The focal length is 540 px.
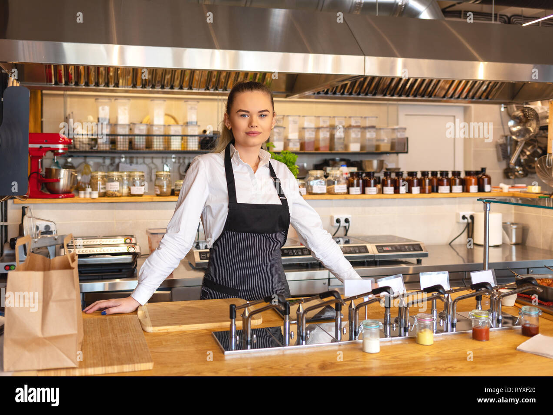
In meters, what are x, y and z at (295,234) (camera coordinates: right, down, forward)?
(0.13, 0.19, 3.74)

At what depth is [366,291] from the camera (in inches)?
66.2

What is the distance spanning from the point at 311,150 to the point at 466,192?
1.64 meters

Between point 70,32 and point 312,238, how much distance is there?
1673mm

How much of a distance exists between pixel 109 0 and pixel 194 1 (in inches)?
40.5

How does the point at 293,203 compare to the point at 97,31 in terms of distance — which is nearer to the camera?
the point at 293,203

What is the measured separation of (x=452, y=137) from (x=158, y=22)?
4.99 m

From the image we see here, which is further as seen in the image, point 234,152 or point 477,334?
point 234,152

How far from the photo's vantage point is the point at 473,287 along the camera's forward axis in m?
1.76

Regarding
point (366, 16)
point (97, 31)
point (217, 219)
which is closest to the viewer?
point (217, 219)

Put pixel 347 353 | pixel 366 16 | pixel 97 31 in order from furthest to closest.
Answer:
pixel 366 16, pixel 97 31, pixel 347 353

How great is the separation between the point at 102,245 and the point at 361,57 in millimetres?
1847

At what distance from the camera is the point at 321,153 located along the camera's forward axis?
601 cm

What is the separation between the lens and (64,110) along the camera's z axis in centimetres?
585

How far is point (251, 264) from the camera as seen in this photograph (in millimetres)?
2150

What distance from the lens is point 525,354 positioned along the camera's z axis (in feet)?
4.85

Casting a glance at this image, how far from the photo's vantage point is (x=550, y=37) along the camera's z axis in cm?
365

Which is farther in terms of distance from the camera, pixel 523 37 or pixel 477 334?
pixel 523 37

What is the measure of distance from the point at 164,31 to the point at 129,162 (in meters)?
3.11

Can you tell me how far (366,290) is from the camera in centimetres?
171

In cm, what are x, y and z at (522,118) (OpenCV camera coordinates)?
(282, -102, 618)

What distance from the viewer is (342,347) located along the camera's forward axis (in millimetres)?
1510

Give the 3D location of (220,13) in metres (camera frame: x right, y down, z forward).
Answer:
(-0.33, -1.14, 3.16)
